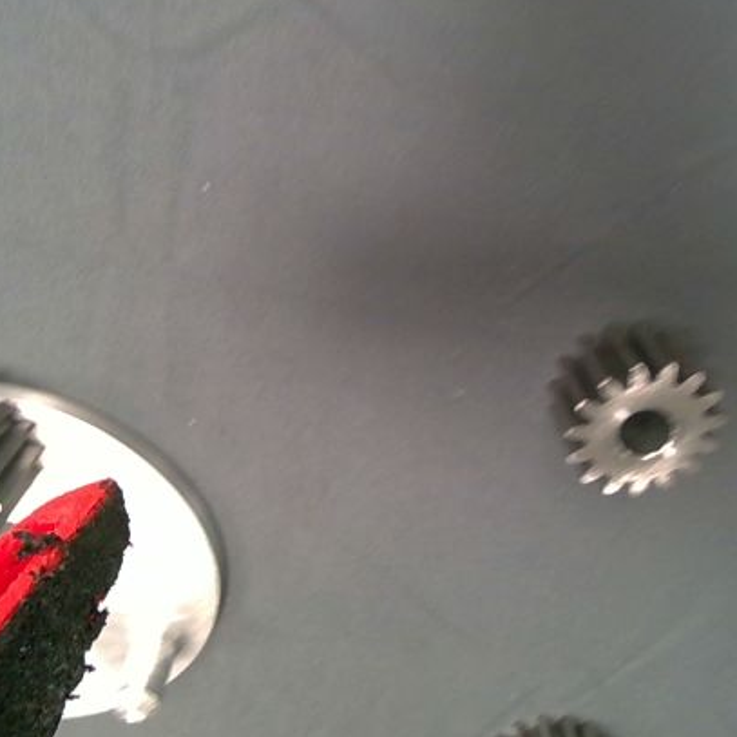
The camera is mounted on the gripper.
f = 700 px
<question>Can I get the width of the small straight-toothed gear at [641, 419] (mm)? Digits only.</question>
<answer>45</answer>
